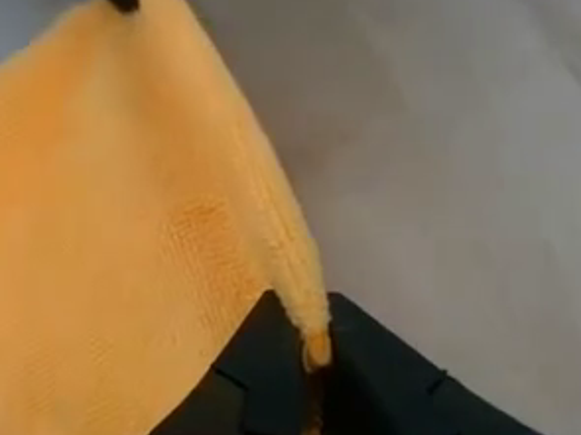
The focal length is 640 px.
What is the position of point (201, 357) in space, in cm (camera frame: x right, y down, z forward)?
(-2.1, 3.3, 14.8)

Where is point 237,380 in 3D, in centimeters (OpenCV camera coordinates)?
(-0.6, 1.9, 7.3)

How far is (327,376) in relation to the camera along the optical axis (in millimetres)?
86

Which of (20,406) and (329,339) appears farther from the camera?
(20,406)

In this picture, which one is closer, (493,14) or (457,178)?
(457,178)

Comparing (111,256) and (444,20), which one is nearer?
(111,256)

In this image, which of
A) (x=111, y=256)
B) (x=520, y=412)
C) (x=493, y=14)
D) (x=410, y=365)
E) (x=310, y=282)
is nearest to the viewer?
(x=410, y=365)

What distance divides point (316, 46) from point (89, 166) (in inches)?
3.12

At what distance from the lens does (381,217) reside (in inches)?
6.80

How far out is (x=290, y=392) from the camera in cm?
7.1

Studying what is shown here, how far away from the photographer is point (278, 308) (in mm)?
98

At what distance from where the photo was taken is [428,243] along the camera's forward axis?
0.550 feet

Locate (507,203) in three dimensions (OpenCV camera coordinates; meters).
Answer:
(0.056, -0.004, 0.170)

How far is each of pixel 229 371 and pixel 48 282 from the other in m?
0.114

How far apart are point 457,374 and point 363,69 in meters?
0.094

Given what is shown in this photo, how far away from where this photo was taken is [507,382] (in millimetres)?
150

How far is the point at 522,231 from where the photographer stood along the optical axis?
16.6cm

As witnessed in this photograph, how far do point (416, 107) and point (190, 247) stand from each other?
78 mm

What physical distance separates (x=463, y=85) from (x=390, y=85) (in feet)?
0.068

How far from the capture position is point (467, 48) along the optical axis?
0.634ft

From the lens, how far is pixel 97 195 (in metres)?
0.178

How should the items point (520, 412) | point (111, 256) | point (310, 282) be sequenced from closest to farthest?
point (310, 282)
point (520, 412)
point (111, 256)

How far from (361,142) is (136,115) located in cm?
6.5
